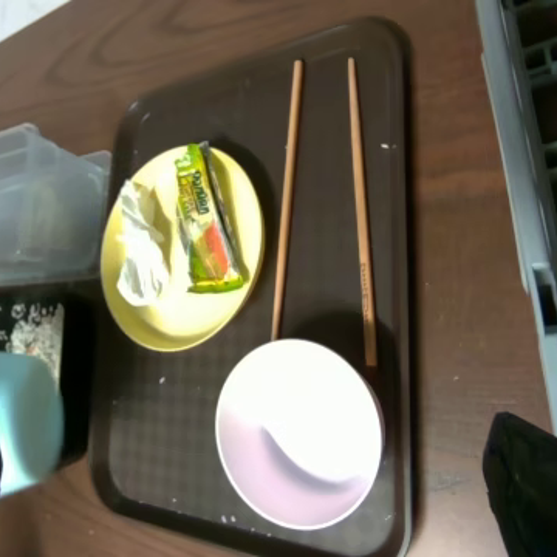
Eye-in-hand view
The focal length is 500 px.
How far from the tips of my gripper is the yellow plate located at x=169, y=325, in inches? Return JSON. -> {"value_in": 14.4}
